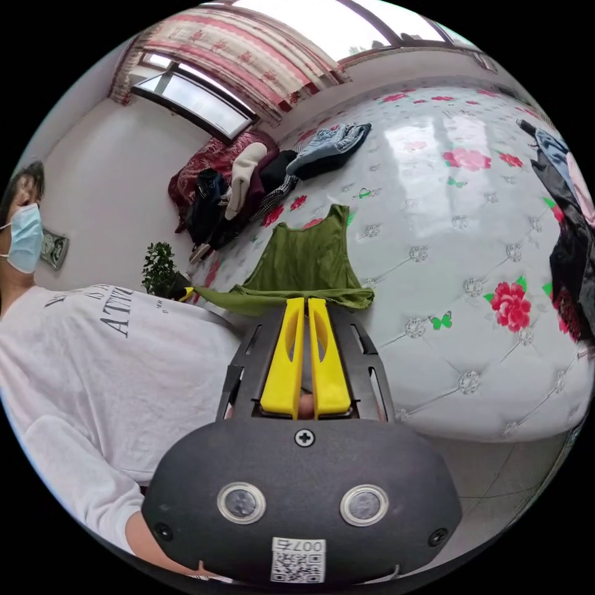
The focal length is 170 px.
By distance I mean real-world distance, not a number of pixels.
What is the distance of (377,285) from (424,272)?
0.085 m

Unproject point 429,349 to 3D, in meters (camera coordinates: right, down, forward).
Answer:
(0.187, 0.066, 0.197)

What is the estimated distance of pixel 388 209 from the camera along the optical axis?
0.324 meters

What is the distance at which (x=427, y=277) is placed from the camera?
0.231 m

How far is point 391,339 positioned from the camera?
238mm

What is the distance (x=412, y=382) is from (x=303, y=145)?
1374mm

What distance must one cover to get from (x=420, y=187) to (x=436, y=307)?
11.39 inches

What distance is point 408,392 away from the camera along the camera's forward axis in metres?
0.195

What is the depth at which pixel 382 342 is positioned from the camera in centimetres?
24.6

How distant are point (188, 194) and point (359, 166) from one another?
4.551 ft

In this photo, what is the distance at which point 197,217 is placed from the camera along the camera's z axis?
73.8 centimetres

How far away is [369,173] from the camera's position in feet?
1.325

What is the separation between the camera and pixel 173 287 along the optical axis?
1.039 metres

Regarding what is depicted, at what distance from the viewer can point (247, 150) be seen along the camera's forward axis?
0.613 metres

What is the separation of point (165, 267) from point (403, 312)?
4.474ft

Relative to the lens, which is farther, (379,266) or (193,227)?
(193,227)

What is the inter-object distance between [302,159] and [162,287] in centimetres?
114.3

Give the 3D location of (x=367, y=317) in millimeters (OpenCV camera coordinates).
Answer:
(120, 24, 278)

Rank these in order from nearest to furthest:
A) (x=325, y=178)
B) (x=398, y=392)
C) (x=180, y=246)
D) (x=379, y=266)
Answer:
(x=398, y=392)
(x=379, y=266)
(x=325, y=178)
(x=180, y=246)

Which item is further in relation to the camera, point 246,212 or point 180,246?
point 180,246

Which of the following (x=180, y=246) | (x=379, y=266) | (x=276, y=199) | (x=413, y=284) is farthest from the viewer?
(x=180, y=246)

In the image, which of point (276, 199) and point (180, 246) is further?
point (180, 246)

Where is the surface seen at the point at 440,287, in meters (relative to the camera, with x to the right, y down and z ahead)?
(0.224, -0.024, 0.213)
